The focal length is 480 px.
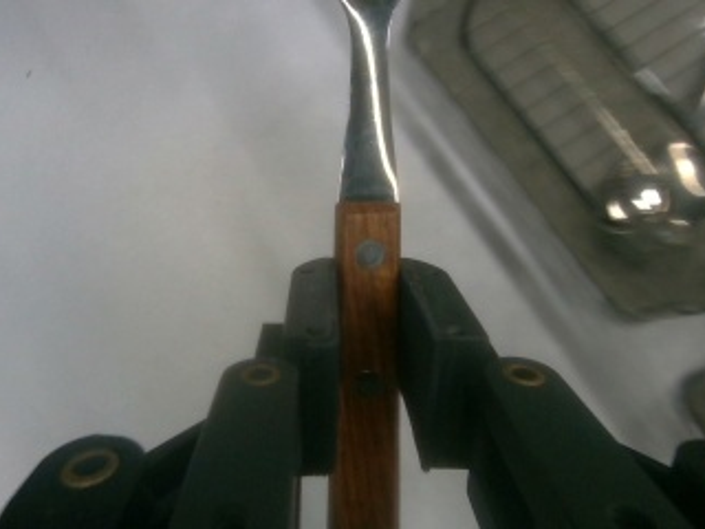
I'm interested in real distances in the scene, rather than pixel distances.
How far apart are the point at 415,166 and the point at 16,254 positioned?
0.531ft

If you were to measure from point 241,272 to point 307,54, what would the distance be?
0.097 m

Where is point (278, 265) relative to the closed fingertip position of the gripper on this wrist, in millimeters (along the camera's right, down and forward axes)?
(-30, -6, 69)

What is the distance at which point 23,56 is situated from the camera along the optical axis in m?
0.199

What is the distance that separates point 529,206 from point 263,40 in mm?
130

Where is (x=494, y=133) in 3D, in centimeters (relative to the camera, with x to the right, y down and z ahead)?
(5.6, -5.2, 19.2)

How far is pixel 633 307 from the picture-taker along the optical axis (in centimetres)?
17.8

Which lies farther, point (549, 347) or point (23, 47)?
point (23, 47)

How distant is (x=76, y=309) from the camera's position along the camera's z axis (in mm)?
177

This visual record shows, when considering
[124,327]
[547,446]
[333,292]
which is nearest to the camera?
[547,446]

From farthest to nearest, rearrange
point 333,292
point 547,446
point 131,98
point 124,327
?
point 131,98 → point 124,327 → point 333,292 → point 547,446

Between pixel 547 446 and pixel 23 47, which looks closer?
pixel 547 446

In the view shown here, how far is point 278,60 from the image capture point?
0.201 meters

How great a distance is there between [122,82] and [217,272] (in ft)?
0.309

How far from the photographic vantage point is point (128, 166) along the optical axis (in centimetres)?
18.9

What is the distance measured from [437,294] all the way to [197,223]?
12.8 centimetres

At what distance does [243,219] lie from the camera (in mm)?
186

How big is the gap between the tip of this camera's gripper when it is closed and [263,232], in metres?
0.083

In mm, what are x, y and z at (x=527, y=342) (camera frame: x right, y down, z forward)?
(63, 28, 178)

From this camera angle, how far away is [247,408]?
5.9 centimetres

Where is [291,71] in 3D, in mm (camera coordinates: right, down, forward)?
(-26, -81, 200)

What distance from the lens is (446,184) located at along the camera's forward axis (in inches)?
7.48

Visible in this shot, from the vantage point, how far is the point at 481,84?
198mm

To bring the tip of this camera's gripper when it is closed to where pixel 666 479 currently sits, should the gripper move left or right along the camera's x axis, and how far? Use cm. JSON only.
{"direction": "right", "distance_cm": 3.5}

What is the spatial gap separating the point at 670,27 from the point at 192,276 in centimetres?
21.9

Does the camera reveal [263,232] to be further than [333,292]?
Yes

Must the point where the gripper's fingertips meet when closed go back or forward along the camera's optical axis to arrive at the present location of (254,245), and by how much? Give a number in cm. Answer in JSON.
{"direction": "forward", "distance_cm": 7.1}
